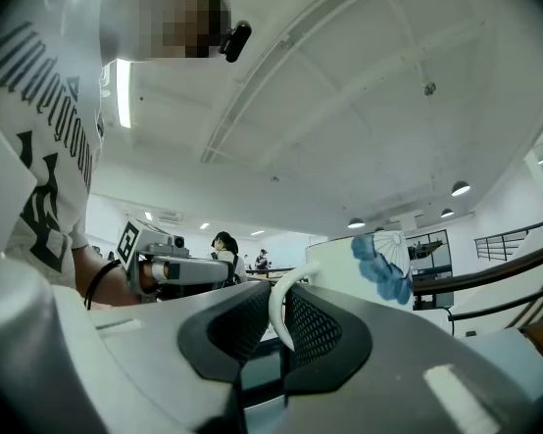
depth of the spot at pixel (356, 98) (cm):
179.6
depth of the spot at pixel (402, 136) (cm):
237.2
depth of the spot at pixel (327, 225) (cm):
548.4
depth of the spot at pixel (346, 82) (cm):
163.3
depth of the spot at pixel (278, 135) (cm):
285.0
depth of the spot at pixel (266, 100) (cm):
208.7
